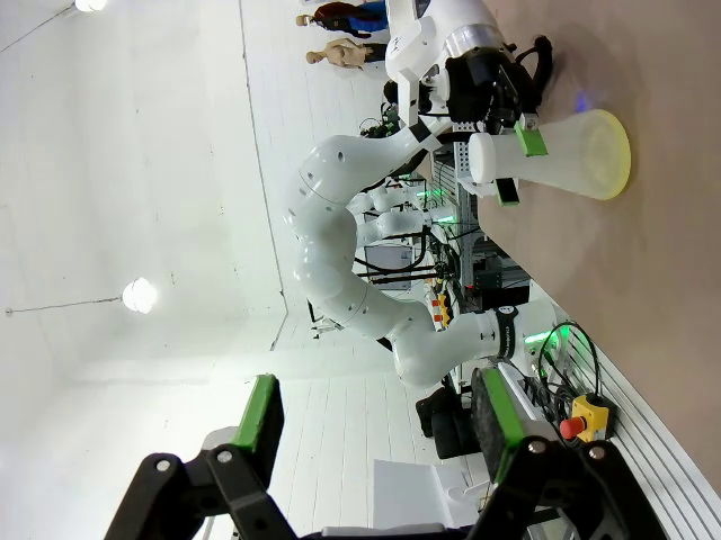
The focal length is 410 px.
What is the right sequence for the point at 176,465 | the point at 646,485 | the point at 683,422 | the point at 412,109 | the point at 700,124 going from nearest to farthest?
the point at 176,465, the point at 700,124, the point at 683,422, the point at 412,109, the point at 646,485

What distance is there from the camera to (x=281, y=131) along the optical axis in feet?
13.57

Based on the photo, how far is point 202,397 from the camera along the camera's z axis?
11.081 ft

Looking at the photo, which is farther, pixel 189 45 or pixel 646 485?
pixel 189 45

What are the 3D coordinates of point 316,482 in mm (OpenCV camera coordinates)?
(-347, 1446, 2600)

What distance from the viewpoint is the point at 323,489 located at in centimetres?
253.7

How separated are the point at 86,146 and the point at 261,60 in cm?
220.2

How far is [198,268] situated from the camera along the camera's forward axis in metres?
4.43

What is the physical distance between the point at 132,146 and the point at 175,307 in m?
1.96

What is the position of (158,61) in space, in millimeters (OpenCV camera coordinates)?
(-2217, -2310, 3532)

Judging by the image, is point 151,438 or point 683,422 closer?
point 683,422

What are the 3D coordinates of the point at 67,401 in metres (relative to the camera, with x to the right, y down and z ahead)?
(-2.954, 1.232, 3.128)

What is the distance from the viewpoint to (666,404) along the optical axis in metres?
0.32

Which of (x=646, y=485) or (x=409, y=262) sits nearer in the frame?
(x=646, y=485)

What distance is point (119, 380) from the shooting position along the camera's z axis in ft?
11.51

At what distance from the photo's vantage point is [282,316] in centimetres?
474.7

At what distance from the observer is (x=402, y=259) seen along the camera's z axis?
2853mm

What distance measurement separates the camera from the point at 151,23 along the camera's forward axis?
335.1cm

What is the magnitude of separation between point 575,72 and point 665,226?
0.24m

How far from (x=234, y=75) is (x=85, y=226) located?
93.16 inches

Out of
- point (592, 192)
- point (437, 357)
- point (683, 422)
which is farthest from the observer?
point (437, 357)

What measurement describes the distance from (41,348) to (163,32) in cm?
355.6

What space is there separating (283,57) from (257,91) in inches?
18.16
